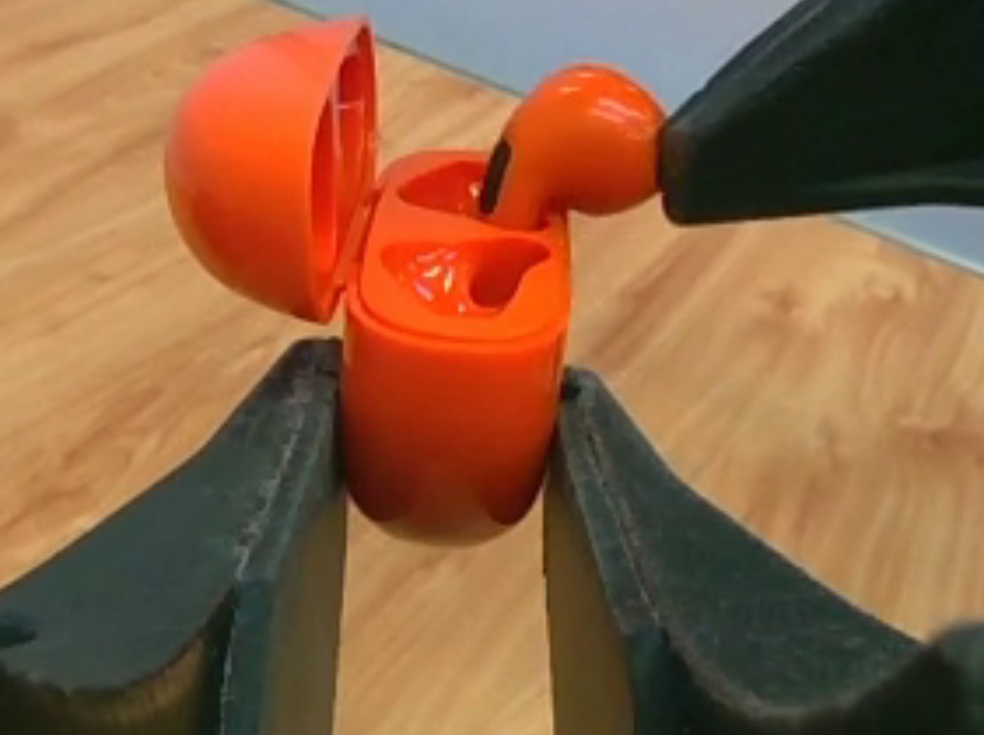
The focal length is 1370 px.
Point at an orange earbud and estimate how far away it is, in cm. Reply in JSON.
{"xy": [576, 141], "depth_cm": 13.0}
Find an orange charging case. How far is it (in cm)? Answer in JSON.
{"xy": [453, 379], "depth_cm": 11.4}
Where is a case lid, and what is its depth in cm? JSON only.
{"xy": [274, 166], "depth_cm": 11.5}
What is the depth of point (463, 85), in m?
0.798
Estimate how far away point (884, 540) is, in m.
0.506
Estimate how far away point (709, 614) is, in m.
0.080
